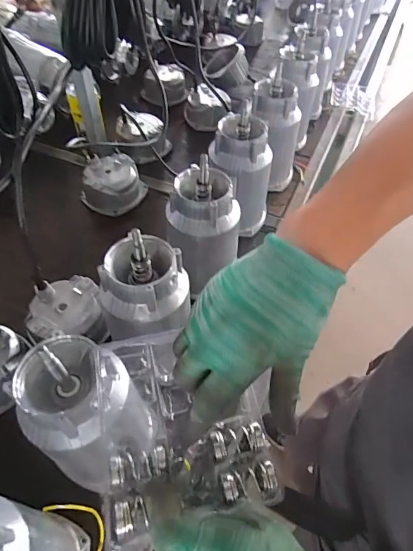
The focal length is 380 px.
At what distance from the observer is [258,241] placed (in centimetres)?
81.6

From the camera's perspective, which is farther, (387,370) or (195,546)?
(387,370)

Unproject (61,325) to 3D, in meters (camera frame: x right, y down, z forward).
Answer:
(-0.225, 0.078, 0.600)

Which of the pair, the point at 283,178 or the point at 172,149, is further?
the point at 172,149

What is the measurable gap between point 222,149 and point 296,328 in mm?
499

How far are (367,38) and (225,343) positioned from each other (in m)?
1.77

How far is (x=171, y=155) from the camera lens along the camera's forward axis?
1.00 m

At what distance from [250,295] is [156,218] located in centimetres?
61.3

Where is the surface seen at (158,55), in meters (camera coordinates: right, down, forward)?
(-0.155, -0.712, 1.238)

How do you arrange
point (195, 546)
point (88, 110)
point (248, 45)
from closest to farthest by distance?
1. point (195, 546)
2. point (88, 110)
3. point (248, 45)

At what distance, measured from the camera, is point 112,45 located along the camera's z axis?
542mm

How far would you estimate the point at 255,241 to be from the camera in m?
0.81

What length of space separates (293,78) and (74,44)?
52.9 cm

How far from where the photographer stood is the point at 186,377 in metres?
0.28

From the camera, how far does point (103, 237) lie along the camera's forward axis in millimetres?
824

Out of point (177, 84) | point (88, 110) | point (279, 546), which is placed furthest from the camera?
point (177, 84)

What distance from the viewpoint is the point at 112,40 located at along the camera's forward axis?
540 mm

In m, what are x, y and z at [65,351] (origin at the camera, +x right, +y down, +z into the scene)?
(-0.154, 0.083, 0.422)

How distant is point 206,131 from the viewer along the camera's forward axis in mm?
1077

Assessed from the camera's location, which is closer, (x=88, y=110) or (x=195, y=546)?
(x=195, y=546)

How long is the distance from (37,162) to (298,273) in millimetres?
859

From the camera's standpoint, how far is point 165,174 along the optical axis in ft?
3.05

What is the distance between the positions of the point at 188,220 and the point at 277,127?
13.20 inches
